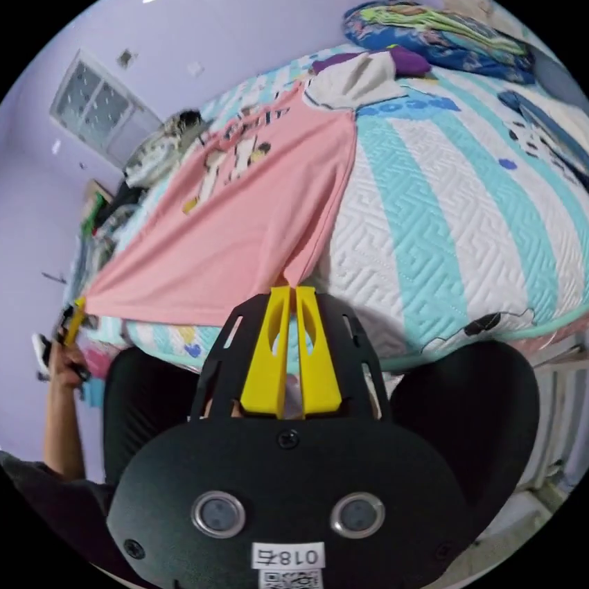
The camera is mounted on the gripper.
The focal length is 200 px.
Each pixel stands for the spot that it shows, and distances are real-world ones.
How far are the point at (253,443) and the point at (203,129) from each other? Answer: They're about 0.864 meters apart.
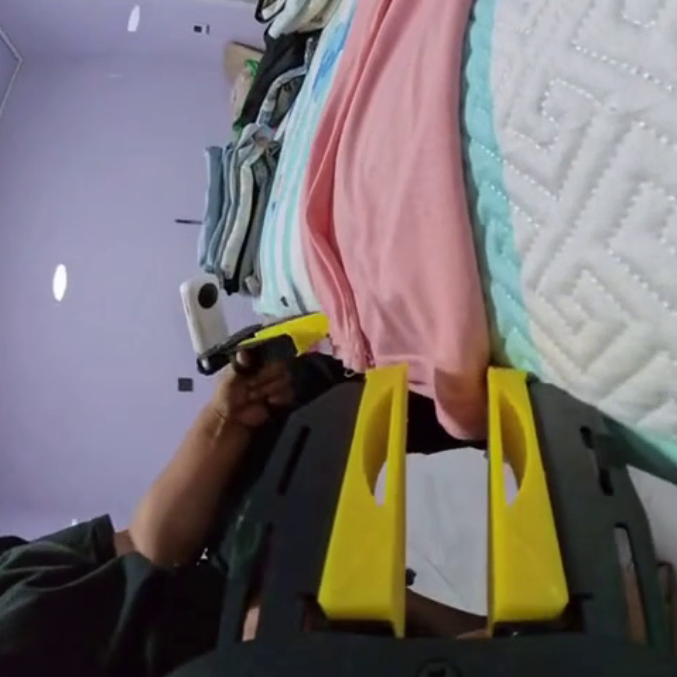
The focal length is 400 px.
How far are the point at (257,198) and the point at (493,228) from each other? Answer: They're about 0.747 meters apart.
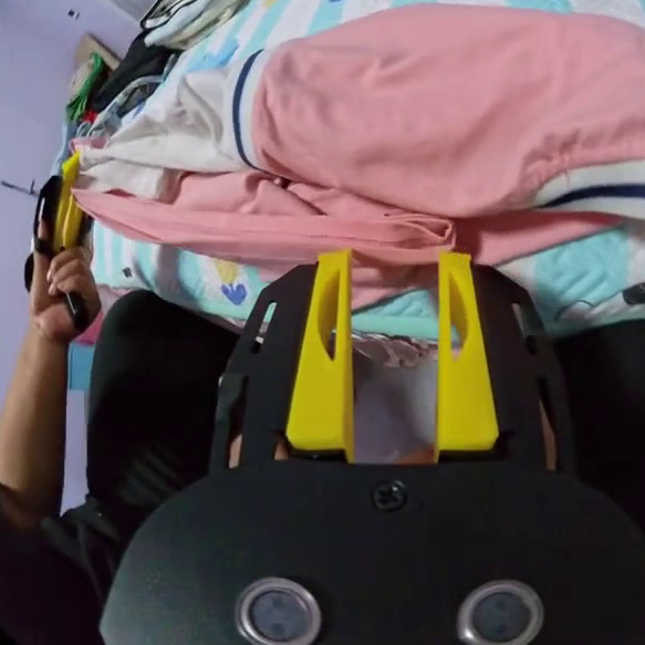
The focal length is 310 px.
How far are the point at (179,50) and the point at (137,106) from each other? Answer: They're about 0.178 meters apart.
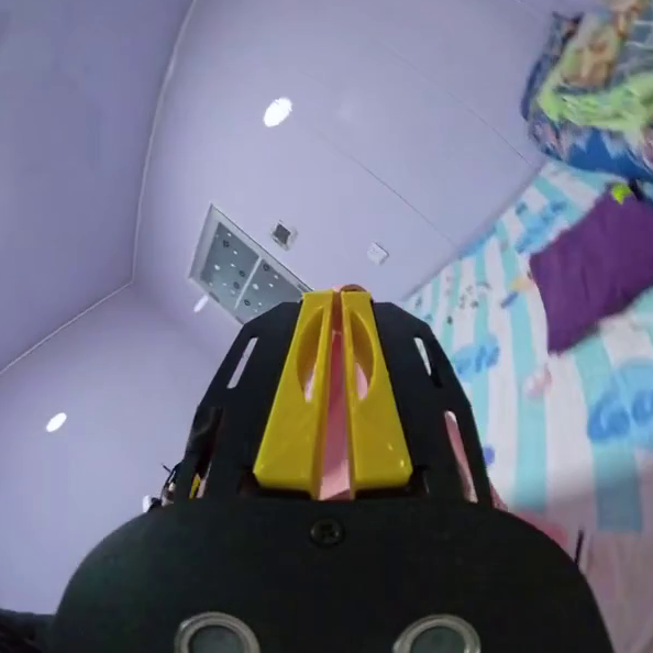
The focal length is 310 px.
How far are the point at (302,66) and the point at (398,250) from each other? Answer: They're about 0.979 meters apart.
